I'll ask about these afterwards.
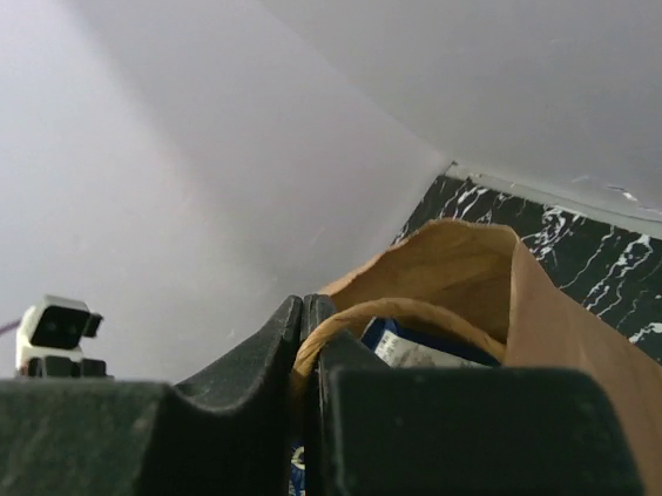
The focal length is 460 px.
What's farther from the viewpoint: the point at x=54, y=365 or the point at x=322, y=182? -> the point at x=322, y=182
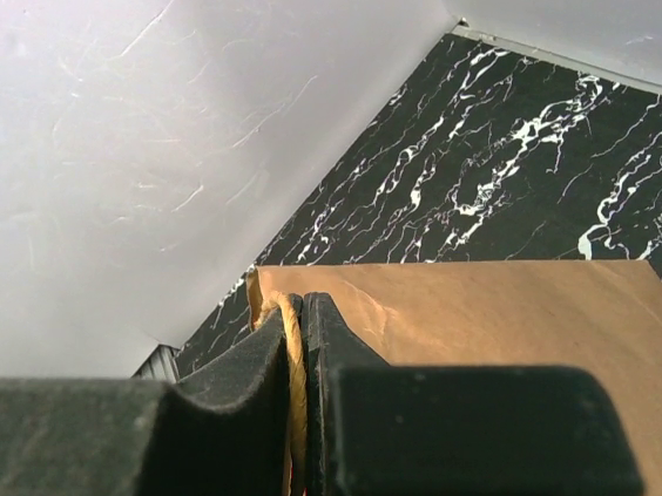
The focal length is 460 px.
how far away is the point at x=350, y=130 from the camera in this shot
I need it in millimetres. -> 739 millimetres
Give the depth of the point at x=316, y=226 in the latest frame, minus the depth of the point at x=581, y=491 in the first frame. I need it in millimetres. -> 678 millimetres
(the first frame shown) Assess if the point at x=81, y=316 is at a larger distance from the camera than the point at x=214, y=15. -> no
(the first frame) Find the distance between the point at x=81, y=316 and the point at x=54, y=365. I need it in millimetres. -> 54 millimetres
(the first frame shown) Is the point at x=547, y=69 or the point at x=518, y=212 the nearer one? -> the point at x=547, y=69
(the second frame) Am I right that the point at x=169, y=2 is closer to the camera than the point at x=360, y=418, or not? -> no
